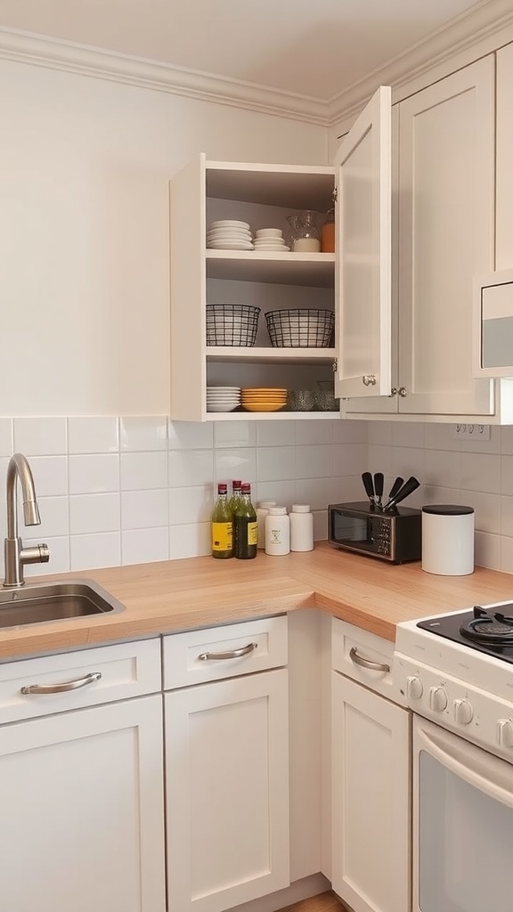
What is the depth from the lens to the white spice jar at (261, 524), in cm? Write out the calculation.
Edge pixels: (271, 500), (259, 549)
Physical size parallel to the image plane ≈ 17.0 cm
Size in the image = sqrt((271 - 259)^2 + (549 - 500)^2) = 50 px
Focal length ≈ 710 px
Depth = focal length * physical size / size in the image = 710 * 17.0 / 50 = 241.4 cm
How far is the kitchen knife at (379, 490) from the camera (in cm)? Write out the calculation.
Edge pixels: (379, 472), (379, 507)
Physical size parallel to the image plane ≈ 11.3 cm
Size in the image = 507 - 472 = 35 px
Depth = focal length * physical size / size in the image = 710 * 11.3 / 35 = 229.2 cm
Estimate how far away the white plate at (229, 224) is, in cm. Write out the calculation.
Edge pixels: (208, 225), (249, 227)
Physical size parallel to the image plane ≈ 12.3 cm
Size in the image = sqrt((249 - 208)^2 + (227 - 225)^2) = 41 px
Depth = focal length * physical size / size in the image = 710 * 12.3 / 41 = 213.0 cm
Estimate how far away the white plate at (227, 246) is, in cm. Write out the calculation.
Edge pixels: (206, 245), (253, 246)
Physical size parallel to the image plane ≈ 13.8 cm
Size in the image = sqrt((253 - 206)^2 + (246 - 245)^2) = 47 px
Depth = focal length * physical size / size in the image = 710 * 13.8 / 47 = 208.5 cm
